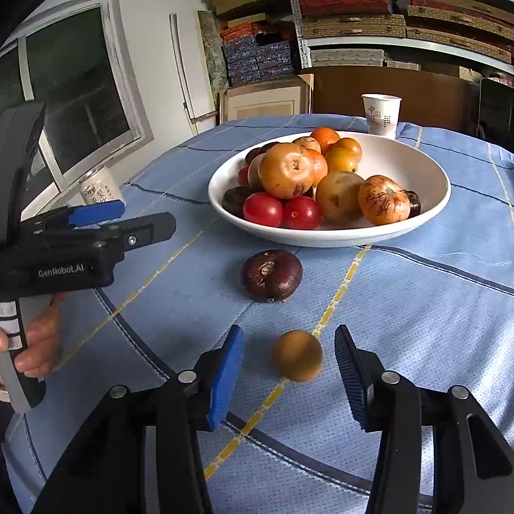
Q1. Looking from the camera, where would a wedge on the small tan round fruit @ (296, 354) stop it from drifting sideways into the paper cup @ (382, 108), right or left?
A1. right

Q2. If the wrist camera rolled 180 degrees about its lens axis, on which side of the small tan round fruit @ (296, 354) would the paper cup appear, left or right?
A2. left

